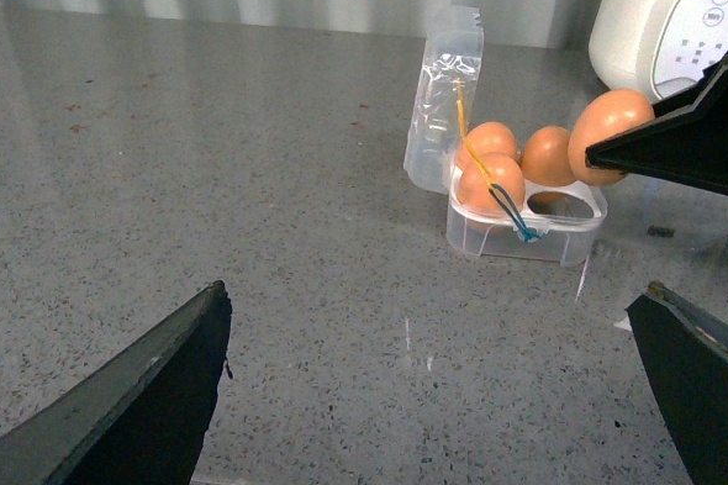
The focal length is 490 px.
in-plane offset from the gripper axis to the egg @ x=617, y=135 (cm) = right 11.2; down 3.1
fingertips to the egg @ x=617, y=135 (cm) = 19.8
